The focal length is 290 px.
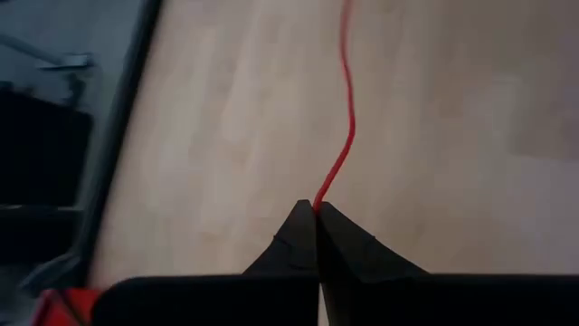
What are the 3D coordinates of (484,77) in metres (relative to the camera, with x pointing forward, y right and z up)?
(0.220, 0.146, 0.067)

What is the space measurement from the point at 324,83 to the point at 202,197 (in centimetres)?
17.8

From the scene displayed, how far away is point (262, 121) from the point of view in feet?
1.005

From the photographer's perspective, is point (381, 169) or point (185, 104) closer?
point (381, 169)

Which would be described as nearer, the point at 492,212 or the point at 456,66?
the point at 492,212

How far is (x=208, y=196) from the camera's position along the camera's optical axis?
0.320 metres

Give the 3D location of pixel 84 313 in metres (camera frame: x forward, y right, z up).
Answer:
(0.321, -0.229, -0.164)

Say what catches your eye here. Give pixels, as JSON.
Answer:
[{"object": "loose red wire", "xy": [351, 128]}]

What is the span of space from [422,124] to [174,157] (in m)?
0.278

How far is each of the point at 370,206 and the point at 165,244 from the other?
23.8cm

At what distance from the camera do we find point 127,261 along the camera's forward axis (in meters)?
0.360

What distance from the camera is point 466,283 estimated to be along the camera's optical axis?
36 mm

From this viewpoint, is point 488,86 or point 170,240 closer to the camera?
point 488,86

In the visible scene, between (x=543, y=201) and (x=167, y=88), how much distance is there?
1.327 ft

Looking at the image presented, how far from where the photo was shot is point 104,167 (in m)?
0.393

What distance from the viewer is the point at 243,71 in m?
0.331

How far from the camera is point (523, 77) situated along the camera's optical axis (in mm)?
208

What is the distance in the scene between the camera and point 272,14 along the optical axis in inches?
12.88
